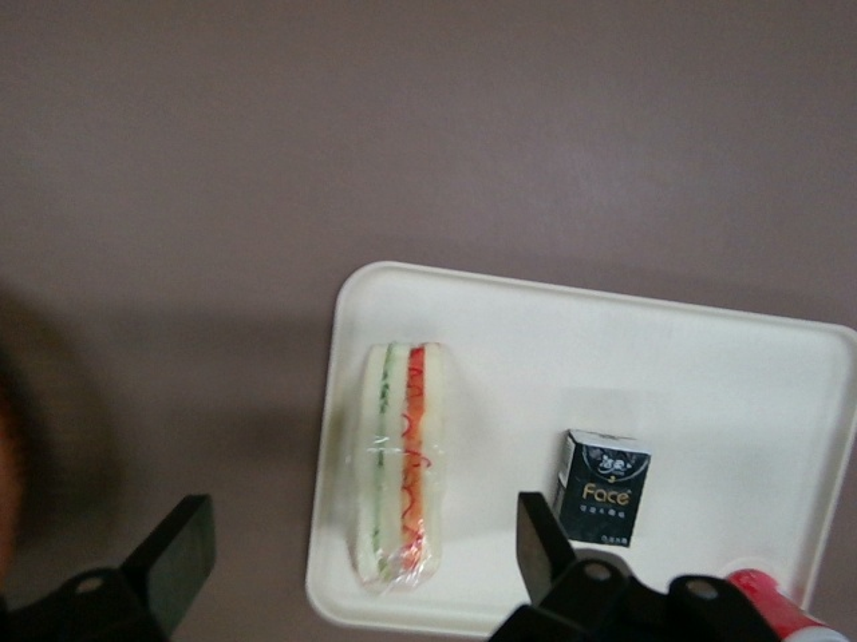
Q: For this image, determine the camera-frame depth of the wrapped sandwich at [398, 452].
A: 31.6 centimeters
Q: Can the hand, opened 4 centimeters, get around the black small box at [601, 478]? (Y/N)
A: N
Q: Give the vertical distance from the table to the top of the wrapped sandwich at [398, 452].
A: 7.0 centimeters
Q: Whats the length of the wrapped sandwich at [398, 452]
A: 14.9 centimeters
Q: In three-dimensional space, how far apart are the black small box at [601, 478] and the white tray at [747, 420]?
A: 12.5 centimeters
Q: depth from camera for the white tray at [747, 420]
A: 37.8 centimeters
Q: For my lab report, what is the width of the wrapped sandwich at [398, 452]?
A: 5.6 centimeters
